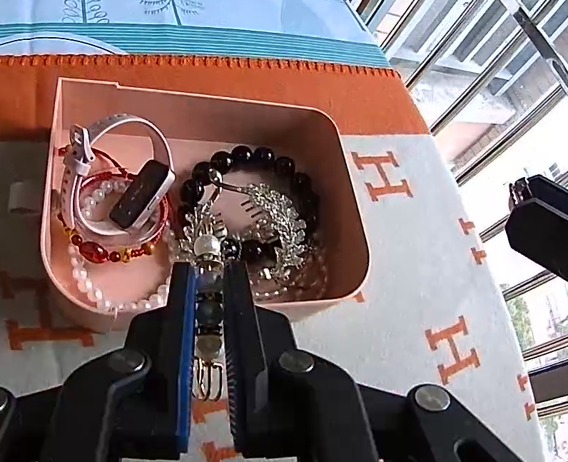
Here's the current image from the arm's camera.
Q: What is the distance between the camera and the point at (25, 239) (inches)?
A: 8.5 inches.
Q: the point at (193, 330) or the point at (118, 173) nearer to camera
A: the point at (193, 330)
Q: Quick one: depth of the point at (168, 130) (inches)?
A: Roughly 10.6 inches from the viewpoint.
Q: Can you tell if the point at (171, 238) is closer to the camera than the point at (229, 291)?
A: nope
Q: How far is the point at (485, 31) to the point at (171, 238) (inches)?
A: Around 63.9 inches.
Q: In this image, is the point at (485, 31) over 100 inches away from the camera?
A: nope
